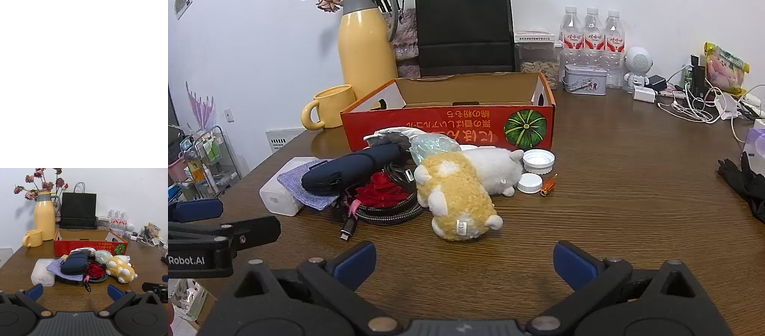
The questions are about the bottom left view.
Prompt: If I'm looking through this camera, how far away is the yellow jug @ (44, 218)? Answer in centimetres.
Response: 52.8 cm

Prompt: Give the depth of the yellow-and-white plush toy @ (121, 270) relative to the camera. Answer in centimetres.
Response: 26.9 cm

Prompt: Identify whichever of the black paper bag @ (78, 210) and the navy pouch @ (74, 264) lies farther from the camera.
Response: the black paper bag

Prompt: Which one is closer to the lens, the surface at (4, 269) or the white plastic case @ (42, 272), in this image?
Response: the white plastic case @ (42, 272)

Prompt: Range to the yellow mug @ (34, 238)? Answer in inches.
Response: 18.4 in

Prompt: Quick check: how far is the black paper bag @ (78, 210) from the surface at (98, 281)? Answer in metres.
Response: 0.580 m

